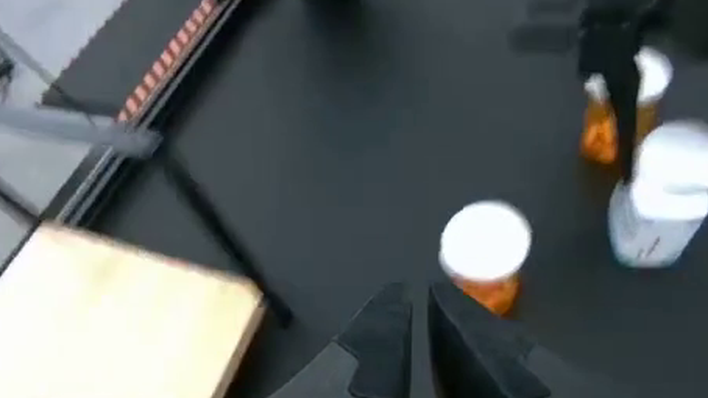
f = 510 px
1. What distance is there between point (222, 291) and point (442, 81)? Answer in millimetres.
approx 257mm
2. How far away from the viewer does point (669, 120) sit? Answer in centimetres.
Roughly 36.8cm.
